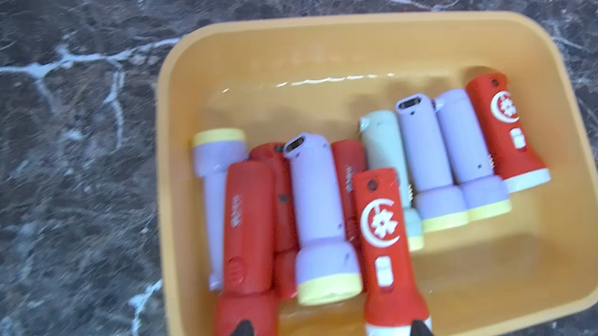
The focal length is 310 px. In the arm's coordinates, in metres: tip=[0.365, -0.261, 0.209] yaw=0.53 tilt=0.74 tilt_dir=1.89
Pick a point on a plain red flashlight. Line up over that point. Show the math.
Plain red flashlight: pixel (246, 229)
Where the gripper would land: (297, 282)
Offset right in the image ~ -0.037 m
Offset up in the image ~ 0.033 m
Image right, in the arm's axes = (cos(yaw), sin(yaw)) = (cos(0.53), sin(0.53)) = (0.863, 0.506)
Image up, in the arm's axes = (-sin(yaw), cos(yaw)) = (-0.506, 0.863)
Move = offset right * image right + offset up * image up = -0.037 * (0.863, 0.506) + 0.033 * (-0.506, 0.863) = (-0.049, 0.010) m
Goal = tip + move = (0.365, -0.261) + (-0.049, 0.010) = (0.316, -0.251) m
Length of the move = sqrt((-0.049)**2 + 0.010**2) = 0.050 m
Lined up already (within 0.02 m)? 0.050 >= 0.02, so no
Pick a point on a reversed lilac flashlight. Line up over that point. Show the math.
Reversed lilac flashlight: pixel (216, 171)
Where the gripper would land: (297, 282)
Offset right in the image ~ -0.066 m
Offset up in the image ~ 0.078 m
Image right, in the arm's axes = (cos(yaw), sin(yaw)) = (cos(0.53), sin(0.53)) = (0.863, 0.506)
Image up, in the arm's axes = (-sin(yaw), cos(yaw)) = (-0.506, 0.863)
Move = offset right * image right + offset up * image up = -0.066 * (0.863, 0.506) + 0.078 * (-0.506, 0.863) = (-0.096, 0.034) m
Goal = tip + move = (0.365, -0.261) + (-0.096, 0.034) = (0.269, -0.227) m
Length of the move = sqrt((-0.096)**2 + 0.034**2) = 0.102 m
Lined up already (within 0.02 m)? 0.102 >= 0.02, so no
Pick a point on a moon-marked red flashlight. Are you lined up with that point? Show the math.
Moon-marked red flashlight: pixel (381, 239)
Where the gripper would land: (297, 282)
Offset right in the image ~ 0.061 m
Offset up in the image ~ 0.028 m
Image right, in the arm's axes = (cos(yaw), sin(yaw)) = (cos(0.53), sin(0.53)) = (0.863, 0.506)
Image up, in the arm's axes = (-sin(yaw), cos(yaw)) = (-0.506, 0.863)
Move = offset right * image right + offset up * image up = 0.061 * (0.863, 0.506) + 0.028 * (-0.506, 0.863) = (0.038, 0.055) m
Goal = tip + move = (0.365, -0.261) + (0.038, 0.055) = (0.403, -0.206) m
Length of the move = sqrt(0.038**2 + 0.055**2) = 0.067 m
Lined up (within 0.02 m)? 0.067 >= 0.02, so no
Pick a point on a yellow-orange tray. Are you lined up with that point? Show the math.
Yellow-orange tray: pixel (329, 21)
Where the gripper would land: (297, 282)
Offset right in the image ~ 0.021 m
Offset up in the image ~ 0.192 m
Image right, in the arm's axes = (cos(yaw), sin(yaw)) = (cos(0.53), sin(0.53)) = (0.863, 0.506)
Image up, in the arm's axes = (-sin(yaw), cos(yaw)) = (-0.506, 0.863)
Move = offset right * image right + offset up * image up = 0.021 * (0.863, 0.506) + 0.192 * (-0.506, 0.863) = (-0.079, 0.176) m
Goal = tip + move = (0.365, -0.261) + (-0.079, 0.176) = (0.286, -0.085) m
Length of the move = sqrt((-0.079)**2 + 0.176**2) = 0.193 m
Lined up (within 0.02 m)? 0.193 >= 0.02, so no
